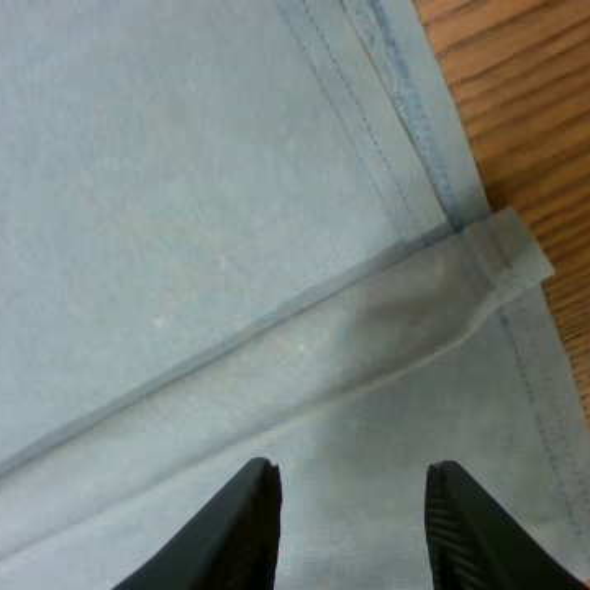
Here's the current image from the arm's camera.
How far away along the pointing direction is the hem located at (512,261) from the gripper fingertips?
79 mm
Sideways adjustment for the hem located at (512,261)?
right by 48 mm
